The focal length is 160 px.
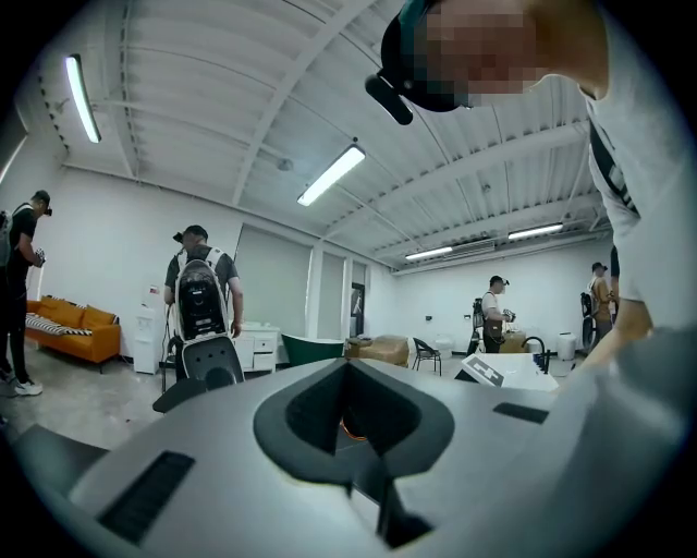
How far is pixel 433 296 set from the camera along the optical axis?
4.34 metres

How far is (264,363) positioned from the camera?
216.2 centimetres

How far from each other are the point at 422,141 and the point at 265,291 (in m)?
3.34

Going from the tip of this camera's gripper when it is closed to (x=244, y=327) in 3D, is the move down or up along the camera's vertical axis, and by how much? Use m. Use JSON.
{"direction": "down", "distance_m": 0.657}

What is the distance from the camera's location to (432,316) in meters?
4.32

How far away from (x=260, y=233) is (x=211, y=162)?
1.54 meters

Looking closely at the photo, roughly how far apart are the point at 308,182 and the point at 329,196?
1.461ft

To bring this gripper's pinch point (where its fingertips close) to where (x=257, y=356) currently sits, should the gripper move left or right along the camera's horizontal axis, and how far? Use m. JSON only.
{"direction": "left", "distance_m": 1.347}

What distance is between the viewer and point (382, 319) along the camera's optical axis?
15.922ft

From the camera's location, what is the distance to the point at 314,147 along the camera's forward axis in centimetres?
162.9

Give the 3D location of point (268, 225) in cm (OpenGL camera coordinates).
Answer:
(-156.6, 102.8, -296.3)

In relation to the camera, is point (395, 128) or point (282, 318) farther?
point (282, 318)

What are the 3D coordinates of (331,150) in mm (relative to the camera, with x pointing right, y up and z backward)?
(-201, 1514, -1681)

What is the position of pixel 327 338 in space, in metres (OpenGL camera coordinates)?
(-0.499, -1.440, -3.728)

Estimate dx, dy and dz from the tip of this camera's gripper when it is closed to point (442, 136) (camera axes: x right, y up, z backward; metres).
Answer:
(1.024, 1.597, -1.217)

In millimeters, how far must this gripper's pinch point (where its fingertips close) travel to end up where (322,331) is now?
3807

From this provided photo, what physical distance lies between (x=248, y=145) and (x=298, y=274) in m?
2.50

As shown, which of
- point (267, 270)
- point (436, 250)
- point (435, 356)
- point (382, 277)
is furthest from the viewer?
point (382, 277)

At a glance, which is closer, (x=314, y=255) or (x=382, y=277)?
(x=314, y=255)

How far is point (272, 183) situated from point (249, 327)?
218.4cm

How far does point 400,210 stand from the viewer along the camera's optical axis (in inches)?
110.25

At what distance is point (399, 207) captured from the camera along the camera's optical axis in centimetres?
271.7

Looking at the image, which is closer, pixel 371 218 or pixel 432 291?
pixel 371 218

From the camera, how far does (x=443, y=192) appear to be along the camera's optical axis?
86.24 inches

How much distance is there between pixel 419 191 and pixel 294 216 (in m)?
2.35

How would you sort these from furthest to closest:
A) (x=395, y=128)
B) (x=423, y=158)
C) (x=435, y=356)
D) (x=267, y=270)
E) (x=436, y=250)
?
(x=436, y=250) → (x=267, y=270) → (x=435, y=356) → (x=423, y=158) → (x=395, y=128)

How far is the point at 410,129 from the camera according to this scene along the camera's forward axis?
1.32 meters
